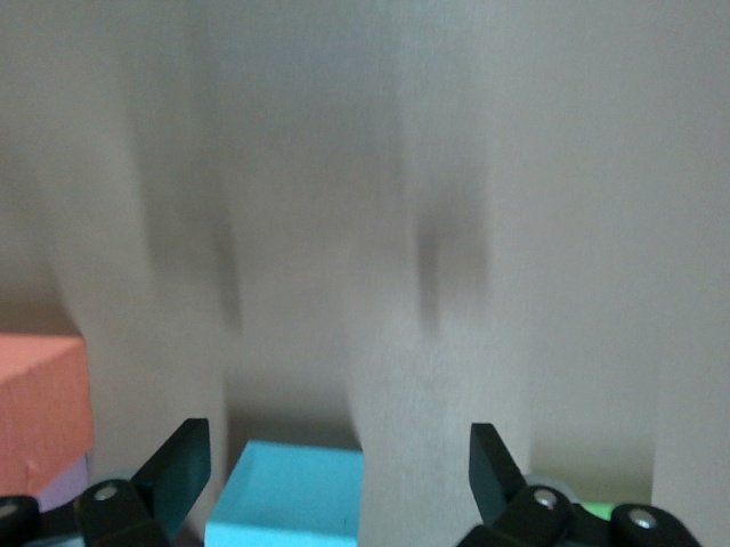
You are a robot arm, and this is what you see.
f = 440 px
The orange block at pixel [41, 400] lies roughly 6 in from the fingertips.
